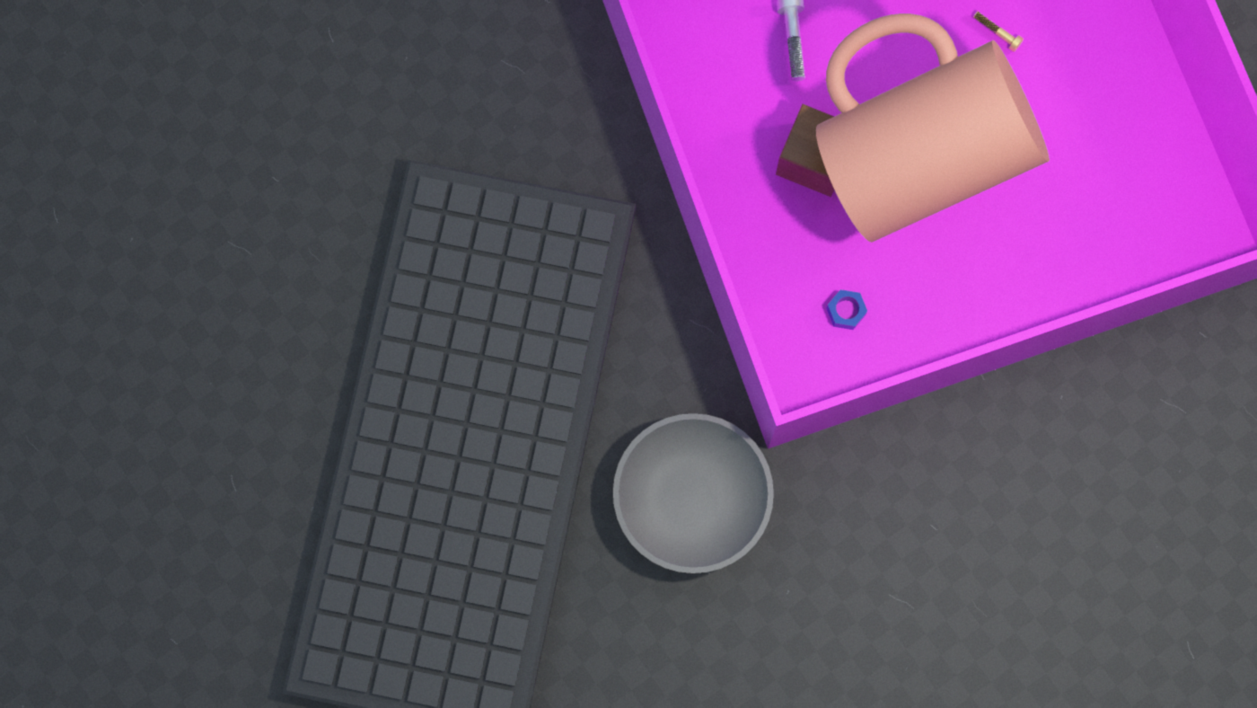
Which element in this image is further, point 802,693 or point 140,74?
point 140,74

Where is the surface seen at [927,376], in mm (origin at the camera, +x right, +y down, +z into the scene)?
(155, 12, 1034)

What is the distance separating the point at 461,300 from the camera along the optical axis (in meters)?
1.09

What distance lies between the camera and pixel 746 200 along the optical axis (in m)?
1.12

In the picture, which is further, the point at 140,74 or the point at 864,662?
the point at 140,74

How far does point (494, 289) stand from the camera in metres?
1.10

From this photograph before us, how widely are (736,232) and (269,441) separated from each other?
0.28 metres

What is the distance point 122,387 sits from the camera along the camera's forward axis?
1.10 m

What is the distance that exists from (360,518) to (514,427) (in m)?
0.10

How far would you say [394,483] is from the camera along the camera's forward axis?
1075mm

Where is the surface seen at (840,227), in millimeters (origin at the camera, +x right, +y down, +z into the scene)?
(119, -71, 1113)

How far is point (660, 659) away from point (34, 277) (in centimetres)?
40.9

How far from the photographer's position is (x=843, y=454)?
109.0 cm

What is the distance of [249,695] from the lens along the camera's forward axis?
106.6 cm

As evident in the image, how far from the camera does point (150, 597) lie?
3.535ft

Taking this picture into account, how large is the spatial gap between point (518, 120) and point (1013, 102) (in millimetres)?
290
